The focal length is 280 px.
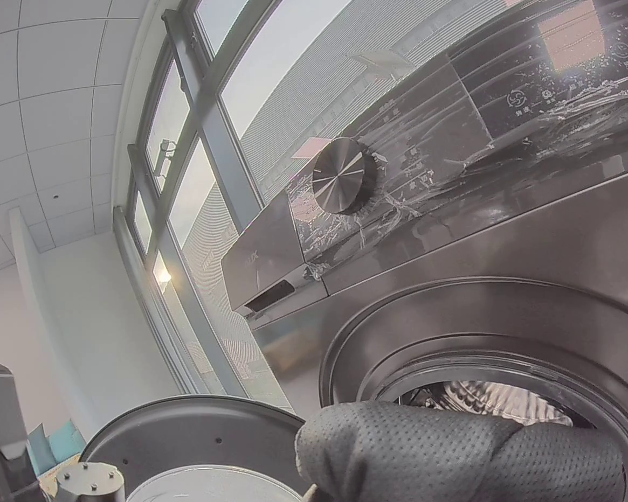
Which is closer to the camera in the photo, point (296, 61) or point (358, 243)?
point (358, 243)

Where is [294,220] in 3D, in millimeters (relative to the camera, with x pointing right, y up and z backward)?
(-19, 30, -284)

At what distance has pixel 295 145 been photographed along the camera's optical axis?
1222 millimetres

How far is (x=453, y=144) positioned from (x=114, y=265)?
4330mm

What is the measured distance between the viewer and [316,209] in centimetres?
25.8

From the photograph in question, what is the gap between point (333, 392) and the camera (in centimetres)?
32.4

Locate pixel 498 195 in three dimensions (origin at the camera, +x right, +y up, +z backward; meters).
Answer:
(0.108, 0.037, -0.146)

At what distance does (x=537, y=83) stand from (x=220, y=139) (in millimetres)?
1626

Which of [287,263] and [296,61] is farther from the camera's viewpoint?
[296,61]

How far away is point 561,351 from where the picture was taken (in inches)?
5.36

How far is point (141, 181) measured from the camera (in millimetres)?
2727

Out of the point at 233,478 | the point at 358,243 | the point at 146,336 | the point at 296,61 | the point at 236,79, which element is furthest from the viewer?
the point at 146,336

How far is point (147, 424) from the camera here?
0.278 meters

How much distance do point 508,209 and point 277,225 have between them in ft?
0.735

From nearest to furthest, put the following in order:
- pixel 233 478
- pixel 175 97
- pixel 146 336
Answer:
pixel 233 478
pixel 175 97
pixel 146 336

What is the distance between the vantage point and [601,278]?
0.109 meters

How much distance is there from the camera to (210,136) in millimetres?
1518

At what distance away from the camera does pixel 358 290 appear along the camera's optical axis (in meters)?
0.245

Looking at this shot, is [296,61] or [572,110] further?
[296,61]

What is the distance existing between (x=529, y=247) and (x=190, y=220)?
7.854ft

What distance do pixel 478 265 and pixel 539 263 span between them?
0.131ft

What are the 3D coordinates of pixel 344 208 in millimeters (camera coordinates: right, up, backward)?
(22, 32, -213)

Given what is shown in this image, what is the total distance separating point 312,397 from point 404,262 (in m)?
0.257
